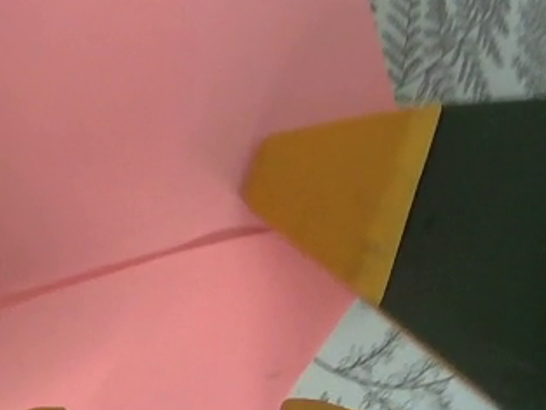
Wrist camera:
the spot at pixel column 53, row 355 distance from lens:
0.125 m
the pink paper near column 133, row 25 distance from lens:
0.134 m
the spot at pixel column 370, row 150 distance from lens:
0.124 m
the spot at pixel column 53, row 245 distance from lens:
0.125 m
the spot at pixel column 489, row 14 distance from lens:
0.244 m
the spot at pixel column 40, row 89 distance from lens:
0.122 m
